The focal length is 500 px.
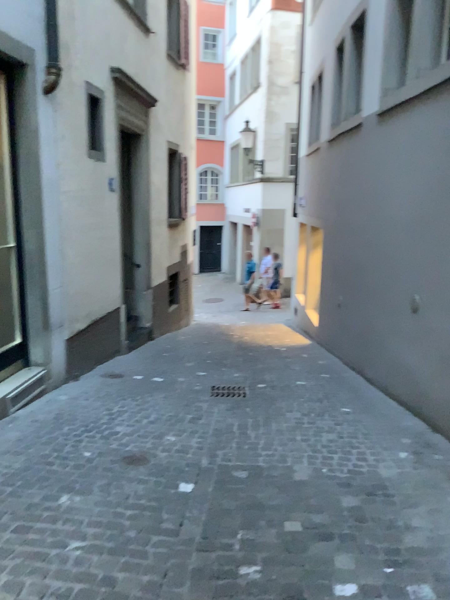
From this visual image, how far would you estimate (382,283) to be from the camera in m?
5.00

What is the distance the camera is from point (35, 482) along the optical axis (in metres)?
2.84

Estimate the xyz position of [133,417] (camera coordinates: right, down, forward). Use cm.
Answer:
(-75, 102, 411)

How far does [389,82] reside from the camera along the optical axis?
4.73 m

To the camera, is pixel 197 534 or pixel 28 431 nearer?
pixel 197 534

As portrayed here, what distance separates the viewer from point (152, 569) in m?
2.13

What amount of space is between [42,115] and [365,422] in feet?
12.7

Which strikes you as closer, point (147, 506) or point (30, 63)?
point (147, 506)

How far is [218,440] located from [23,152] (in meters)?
2.91

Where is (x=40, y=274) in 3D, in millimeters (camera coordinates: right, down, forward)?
(-1686, -176, 4539)

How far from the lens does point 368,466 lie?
10.7 ft

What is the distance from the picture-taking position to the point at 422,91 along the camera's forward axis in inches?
164

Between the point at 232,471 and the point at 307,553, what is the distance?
954 mm

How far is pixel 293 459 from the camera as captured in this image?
337 cm

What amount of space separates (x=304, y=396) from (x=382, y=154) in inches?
100.0

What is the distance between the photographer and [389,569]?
7.03 feet

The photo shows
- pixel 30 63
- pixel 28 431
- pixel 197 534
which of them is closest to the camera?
pixel 197 534

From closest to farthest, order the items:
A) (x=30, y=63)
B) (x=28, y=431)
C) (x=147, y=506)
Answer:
(x=147, y=506) < (x=28, y=431) < (x=30, y=63)

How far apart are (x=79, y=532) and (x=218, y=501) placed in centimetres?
76

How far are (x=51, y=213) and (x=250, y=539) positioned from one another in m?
3.38

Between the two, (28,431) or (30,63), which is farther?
(30,63)

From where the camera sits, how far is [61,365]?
4.83 meters

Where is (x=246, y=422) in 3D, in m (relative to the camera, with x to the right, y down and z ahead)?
(0.18, 1.07, 4.14)
